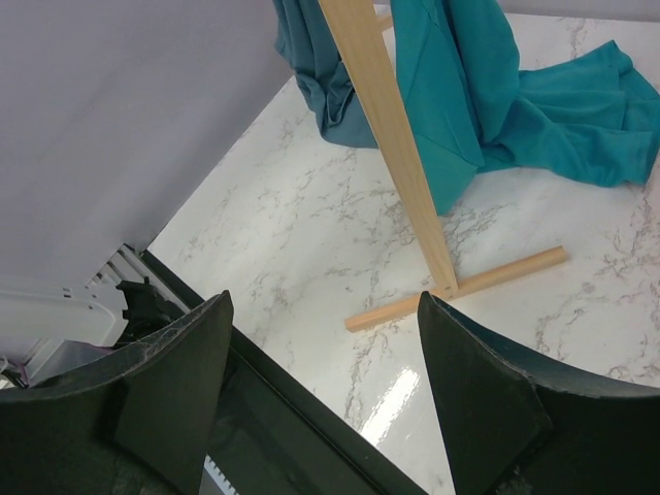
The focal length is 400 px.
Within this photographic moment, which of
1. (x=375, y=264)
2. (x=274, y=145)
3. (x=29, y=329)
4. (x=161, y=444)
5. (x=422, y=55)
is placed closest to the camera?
(x=161, y=444)

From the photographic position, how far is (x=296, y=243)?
0.64 meters

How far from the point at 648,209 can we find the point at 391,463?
410 millimetres

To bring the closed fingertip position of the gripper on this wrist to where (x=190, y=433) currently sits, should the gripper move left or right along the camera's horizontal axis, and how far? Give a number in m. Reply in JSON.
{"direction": "left", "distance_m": 0.034}

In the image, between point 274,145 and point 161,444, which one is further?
point 274,145

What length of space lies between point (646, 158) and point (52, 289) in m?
0.69

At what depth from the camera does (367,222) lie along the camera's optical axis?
0.60 metres

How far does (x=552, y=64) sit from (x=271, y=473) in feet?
2.29

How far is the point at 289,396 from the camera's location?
52.1 cm

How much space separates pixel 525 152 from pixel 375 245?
0.23 metres

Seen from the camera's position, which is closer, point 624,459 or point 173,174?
point 624,459

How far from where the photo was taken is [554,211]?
499 millimetres

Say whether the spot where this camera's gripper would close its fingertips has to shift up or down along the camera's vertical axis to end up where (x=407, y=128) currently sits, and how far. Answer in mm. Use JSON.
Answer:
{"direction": "up", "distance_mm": 99}

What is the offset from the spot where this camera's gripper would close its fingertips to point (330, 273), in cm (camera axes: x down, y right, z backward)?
(1.5, 0.5, -43.6)

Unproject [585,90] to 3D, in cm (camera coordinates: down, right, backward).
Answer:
(-21.7, 35.1, -54.4)

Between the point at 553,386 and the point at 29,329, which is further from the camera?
the point at 29,329

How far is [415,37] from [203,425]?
35.5 cm

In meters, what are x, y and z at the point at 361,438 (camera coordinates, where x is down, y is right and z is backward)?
(0.219, 0.038, -0.463)

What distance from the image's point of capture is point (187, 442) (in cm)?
10.2

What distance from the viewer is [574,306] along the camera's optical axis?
0.44 meters

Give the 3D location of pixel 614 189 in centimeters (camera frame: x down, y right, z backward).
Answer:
(-7.2, 34.7, -48.3)

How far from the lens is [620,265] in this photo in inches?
17.39

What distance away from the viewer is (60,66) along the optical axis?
2.004 feet

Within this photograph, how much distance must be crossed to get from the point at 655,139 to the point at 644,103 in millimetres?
60

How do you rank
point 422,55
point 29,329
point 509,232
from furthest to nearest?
point 509,232, point 29,329, point 422,55

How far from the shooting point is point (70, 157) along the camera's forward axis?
676 mm

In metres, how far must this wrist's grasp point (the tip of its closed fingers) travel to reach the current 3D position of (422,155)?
0.35
